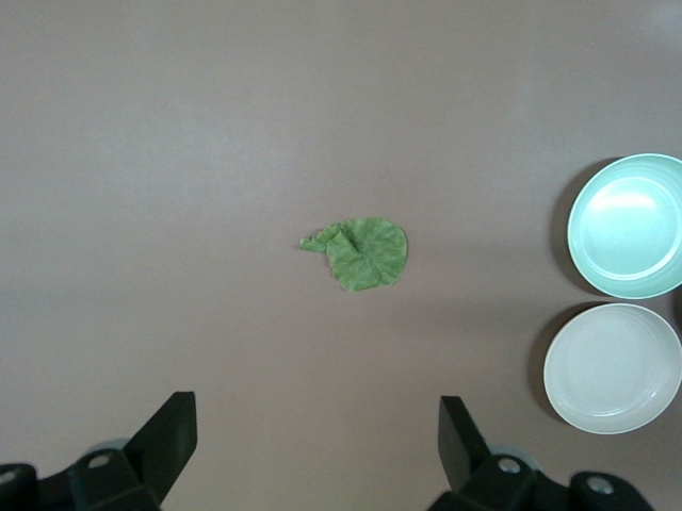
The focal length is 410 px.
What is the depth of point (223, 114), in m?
0.569
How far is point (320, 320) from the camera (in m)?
0.609
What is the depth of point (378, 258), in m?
0.593
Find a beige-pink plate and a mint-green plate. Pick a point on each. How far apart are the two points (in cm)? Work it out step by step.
Beige-pink plate: pixel (613, 366), depth ≈ 60.4 cm
Mint-green plate: pixel (629, 224), depth ≈ 57.1 cm
Gap across the image ≈ 20.8 cm
Depth gap = 60.4 − 57.1 = 3.3 cm
Distance = √(gap across the image² + depth gap²) = √(20.8² + 3.3²) = 21.1 cm
